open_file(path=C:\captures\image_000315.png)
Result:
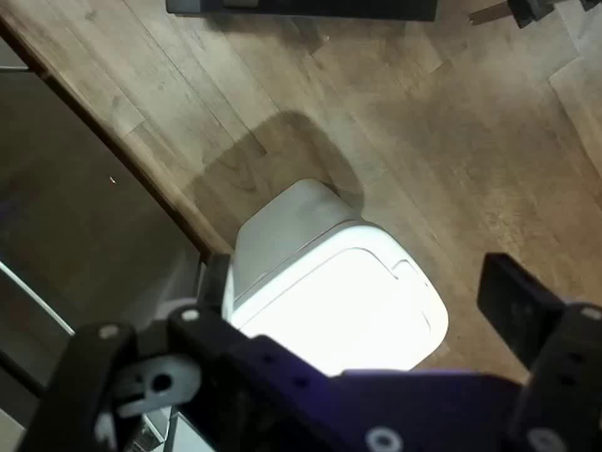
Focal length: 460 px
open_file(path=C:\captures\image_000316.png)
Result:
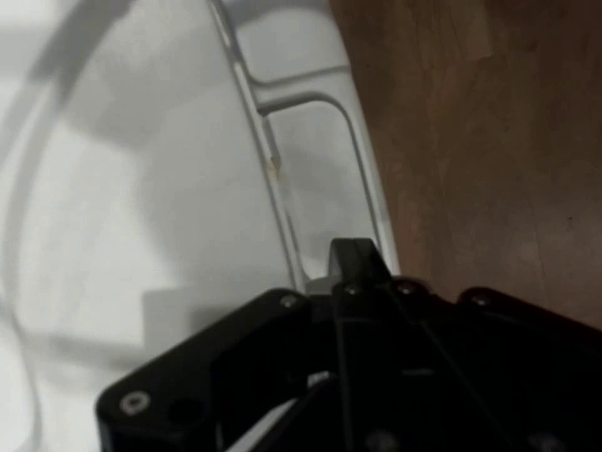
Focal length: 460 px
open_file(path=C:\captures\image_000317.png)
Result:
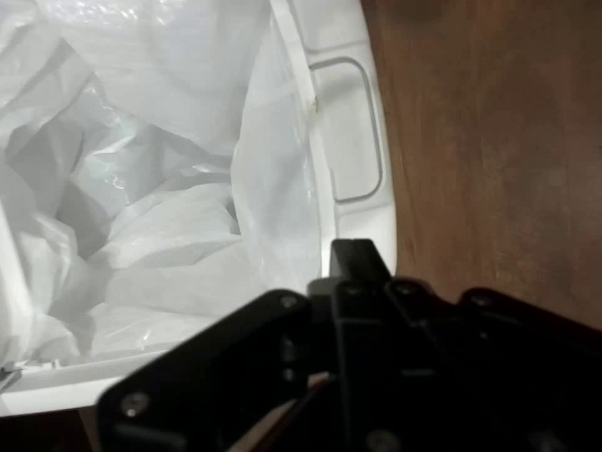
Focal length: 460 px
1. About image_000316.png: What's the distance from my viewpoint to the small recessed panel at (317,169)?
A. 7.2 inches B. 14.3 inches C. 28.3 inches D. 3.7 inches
A. 7.2 inches
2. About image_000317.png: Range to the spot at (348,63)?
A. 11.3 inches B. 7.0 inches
A. 11.3 inches
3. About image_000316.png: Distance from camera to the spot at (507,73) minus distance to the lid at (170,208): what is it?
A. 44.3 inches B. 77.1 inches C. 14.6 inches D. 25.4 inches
D. 25.4 inches
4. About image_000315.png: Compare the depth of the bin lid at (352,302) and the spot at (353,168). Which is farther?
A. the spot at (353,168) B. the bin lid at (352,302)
A. the spot at (353,168)
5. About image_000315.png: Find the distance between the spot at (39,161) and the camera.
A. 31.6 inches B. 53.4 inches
A. 31.6 inches
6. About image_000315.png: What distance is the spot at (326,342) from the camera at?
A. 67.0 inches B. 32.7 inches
B. 32.7 inches
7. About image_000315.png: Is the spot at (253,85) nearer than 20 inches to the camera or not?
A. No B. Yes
A. No
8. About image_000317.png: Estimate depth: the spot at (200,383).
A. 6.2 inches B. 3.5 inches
B. 3.5 inches
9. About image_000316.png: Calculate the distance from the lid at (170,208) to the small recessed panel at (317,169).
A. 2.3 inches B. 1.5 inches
A. 2.3 inches
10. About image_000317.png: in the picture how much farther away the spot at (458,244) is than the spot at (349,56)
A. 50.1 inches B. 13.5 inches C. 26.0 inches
C. 26.0 inches
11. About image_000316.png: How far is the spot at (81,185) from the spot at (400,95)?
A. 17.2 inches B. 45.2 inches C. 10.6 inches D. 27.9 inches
D. 27.9 inches
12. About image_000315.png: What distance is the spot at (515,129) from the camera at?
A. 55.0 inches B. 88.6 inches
A. 55.0 inches
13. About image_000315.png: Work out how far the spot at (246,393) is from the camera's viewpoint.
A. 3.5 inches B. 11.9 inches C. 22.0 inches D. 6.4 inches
A. 3.5 inches
